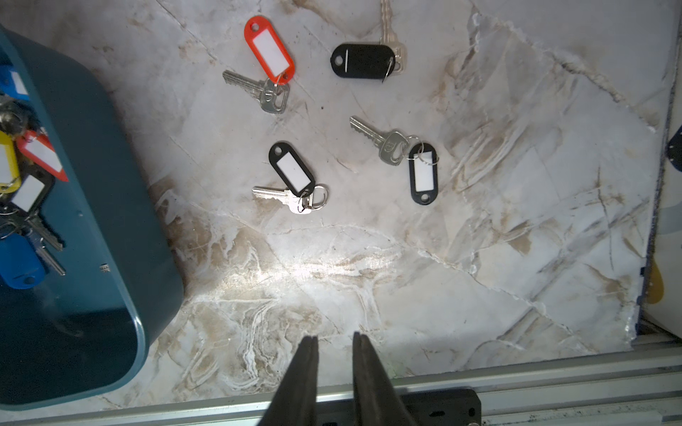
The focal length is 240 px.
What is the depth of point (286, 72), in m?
0.185
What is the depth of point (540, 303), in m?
0.227
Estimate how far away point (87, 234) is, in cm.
21.7
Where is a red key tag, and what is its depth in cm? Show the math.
Pixel: (261, 37)
Endpoints: (256, 57), (281, 42)
Span in the image = √((281 - 256)² + (57 - 42)²) = 29 px
Physical span ≈ 2.2 cm
Depth = focal length × physical span / span in the image = 240 × 2.2 / 29 = 18.2 cm
